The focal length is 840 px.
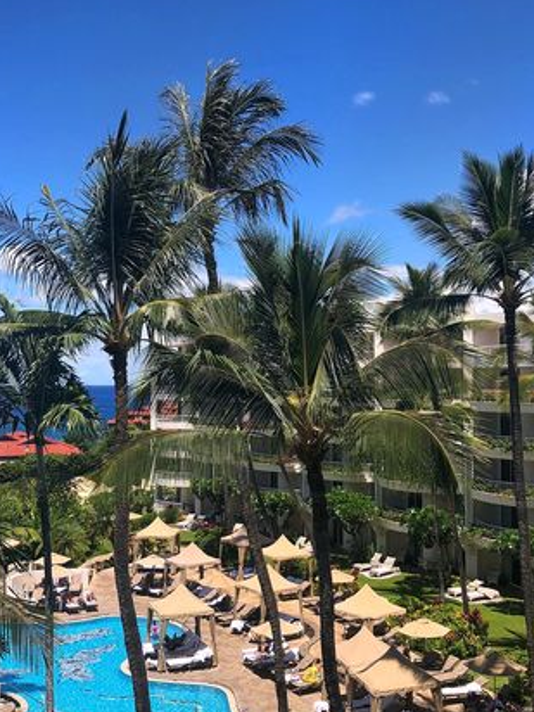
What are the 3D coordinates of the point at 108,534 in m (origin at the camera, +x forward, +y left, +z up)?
(50.40, 9.56, -10.75)

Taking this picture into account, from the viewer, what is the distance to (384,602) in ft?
96.2

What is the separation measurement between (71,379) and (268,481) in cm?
3998

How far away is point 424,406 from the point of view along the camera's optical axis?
1422 cm

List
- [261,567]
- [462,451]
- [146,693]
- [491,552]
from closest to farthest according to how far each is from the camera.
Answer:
1. [462,451]
2. [146,693]
3. [261,567]
4. [491,552]

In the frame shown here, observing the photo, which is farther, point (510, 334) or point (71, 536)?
point (71, 536)

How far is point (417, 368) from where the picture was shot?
483 inches

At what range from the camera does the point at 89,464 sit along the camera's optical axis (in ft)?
46.0

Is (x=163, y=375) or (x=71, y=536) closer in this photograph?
(x=163, y=375)

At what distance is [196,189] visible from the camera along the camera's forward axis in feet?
56.7

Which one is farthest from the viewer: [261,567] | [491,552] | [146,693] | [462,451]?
[491,552]

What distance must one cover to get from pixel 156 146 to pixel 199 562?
91.9ft

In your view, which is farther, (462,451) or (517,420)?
(517,420)

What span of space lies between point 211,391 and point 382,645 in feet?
48.0

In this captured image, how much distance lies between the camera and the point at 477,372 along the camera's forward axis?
1380cm

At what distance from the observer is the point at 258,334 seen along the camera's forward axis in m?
12.9

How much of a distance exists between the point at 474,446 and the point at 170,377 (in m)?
4.78

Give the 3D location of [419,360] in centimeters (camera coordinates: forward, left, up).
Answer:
(1222, -220, -6)

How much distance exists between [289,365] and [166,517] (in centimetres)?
4578

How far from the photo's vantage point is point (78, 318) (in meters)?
14.3

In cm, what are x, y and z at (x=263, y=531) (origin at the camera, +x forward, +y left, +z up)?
(5041, 21, -1051)

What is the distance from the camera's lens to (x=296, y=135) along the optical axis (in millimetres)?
19339

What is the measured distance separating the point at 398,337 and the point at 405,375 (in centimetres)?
1723
